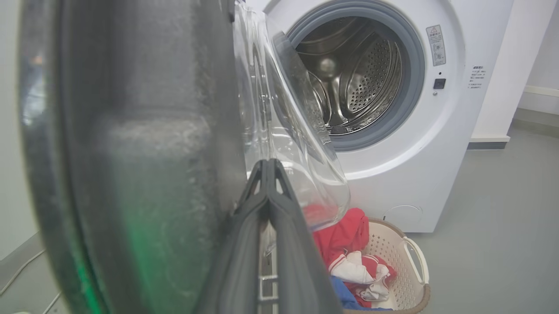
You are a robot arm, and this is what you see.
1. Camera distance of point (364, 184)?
23.2 in.
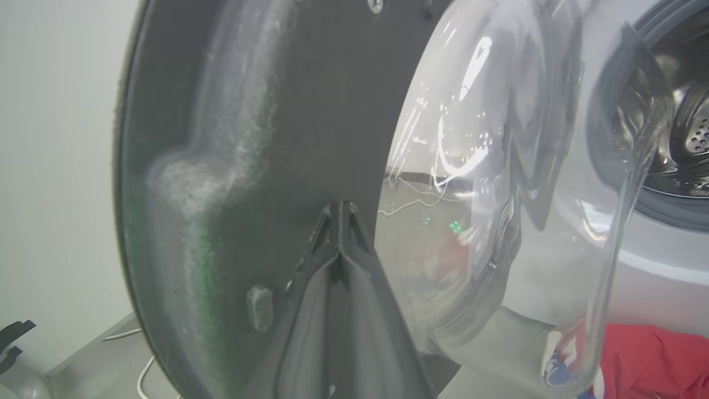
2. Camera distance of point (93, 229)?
22.3 in.
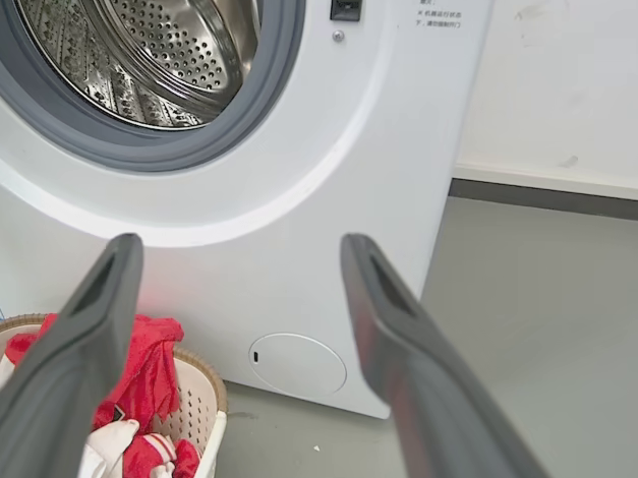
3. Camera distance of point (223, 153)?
18.4 in.
